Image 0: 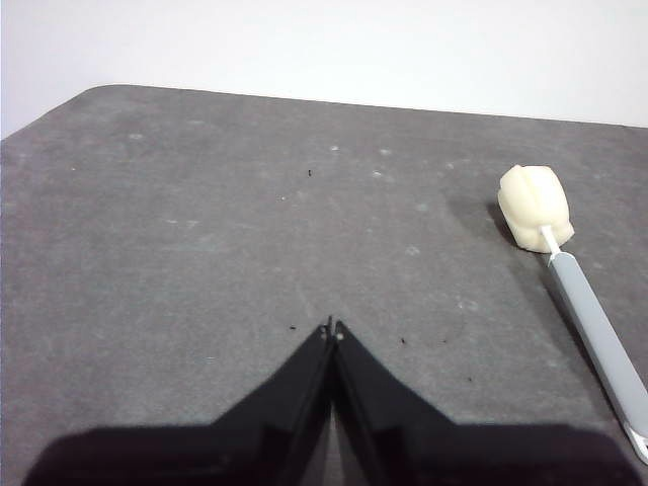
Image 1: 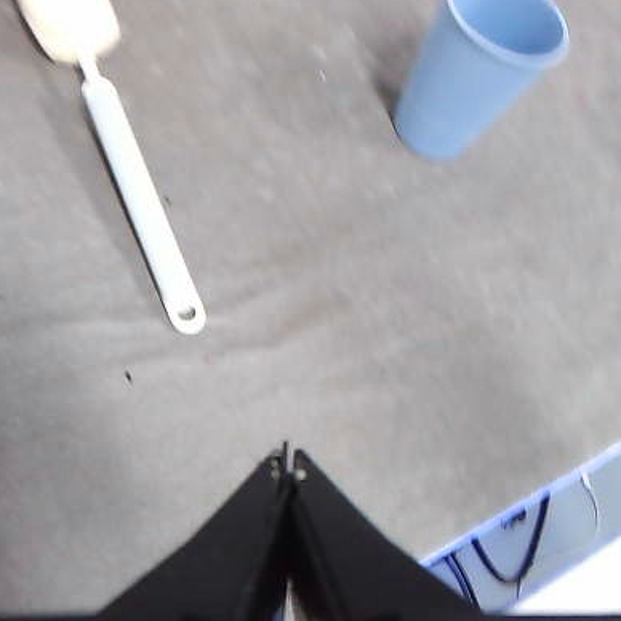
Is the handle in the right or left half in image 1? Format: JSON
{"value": "left"}
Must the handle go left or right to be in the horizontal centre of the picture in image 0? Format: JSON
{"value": "left"}
